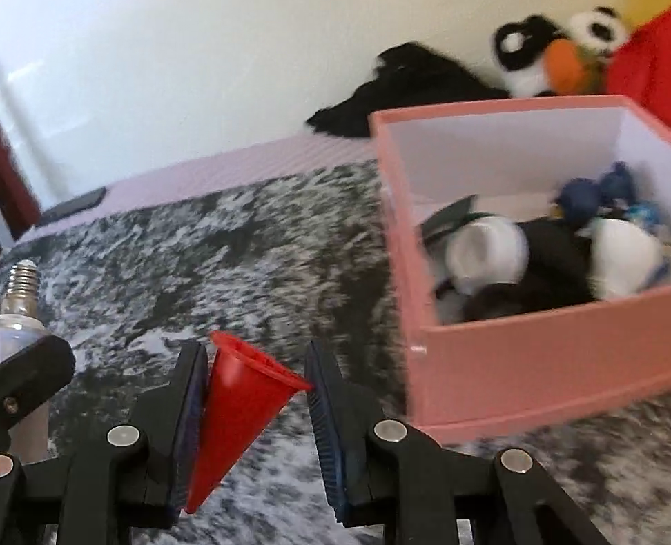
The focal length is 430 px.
In this picture, how far from the camera is the surface at (x=380, y=84) in mm? Answer in a sentence. I'd say 753 millimeters.
What's the camera's distance to the surface at (x=10, y=235) in mm? Tell me briefly. 878 millimeters from the camera.
How much depth separates the surface at (x=383, y=131) from the blanket at (x=197, y=261) in mm? Tell me briefly. Estimated 108 millimeters.
